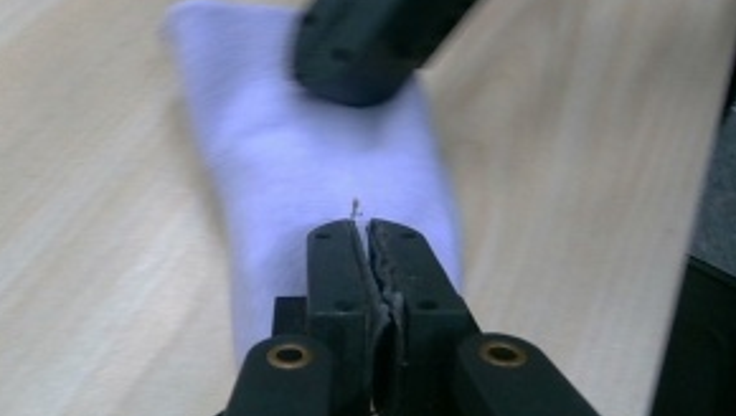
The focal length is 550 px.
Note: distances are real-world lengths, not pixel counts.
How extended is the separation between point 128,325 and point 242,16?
7.3 centimetres

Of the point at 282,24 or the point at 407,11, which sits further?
the point at 282,24

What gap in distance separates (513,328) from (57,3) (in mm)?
158

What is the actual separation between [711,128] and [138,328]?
0.18 m

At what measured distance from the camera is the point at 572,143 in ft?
0.56

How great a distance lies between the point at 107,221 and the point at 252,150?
0.04 metres

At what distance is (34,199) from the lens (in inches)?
4.96

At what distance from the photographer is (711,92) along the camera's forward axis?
0.19 m

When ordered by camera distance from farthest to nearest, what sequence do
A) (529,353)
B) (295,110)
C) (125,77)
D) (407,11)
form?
(125,77), (295,110), (407,11), (529,353)

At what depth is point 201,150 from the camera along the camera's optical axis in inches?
5.06

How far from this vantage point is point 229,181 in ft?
0.41

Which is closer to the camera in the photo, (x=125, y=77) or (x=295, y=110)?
(x=295, y=110)

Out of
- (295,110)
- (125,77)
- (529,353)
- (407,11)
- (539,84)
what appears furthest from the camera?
(539,84)

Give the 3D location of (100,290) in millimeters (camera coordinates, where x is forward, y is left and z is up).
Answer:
(118, 60, -19)

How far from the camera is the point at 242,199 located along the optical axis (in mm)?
118

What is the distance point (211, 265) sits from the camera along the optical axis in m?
0.13

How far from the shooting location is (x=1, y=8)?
153 millimetres

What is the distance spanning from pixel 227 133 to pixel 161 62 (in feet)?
0.16

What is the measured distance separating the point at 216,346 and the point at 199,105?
0.180 ft

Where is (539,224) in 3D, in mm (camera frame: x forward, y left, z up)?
(152, -45, -5)

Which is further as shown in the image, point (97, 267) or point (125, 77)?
point (125, 77)

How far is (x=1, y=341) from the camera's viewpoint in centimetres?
10.9

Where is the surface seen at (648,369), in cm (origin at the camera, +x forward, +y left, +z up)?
(13.6, -6.7, -3.9)
